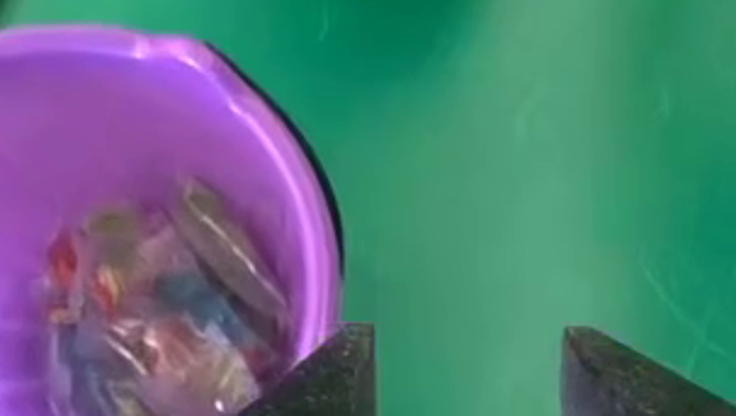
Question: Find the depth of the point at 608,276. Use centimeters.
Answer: 36.6 centimeters.

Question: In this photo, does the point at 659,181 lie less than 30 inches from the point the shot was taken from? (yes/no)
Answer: Yes.

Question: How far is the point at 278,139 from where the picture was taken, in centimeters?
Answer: 24.0 centimeters.

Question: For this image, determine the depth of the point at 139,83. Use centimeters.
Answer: 25.8 centimeters.

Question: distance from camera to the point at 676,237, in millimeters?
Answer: 371 millimeters.

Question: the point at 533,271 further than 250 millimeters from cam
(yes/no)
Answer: Yes.

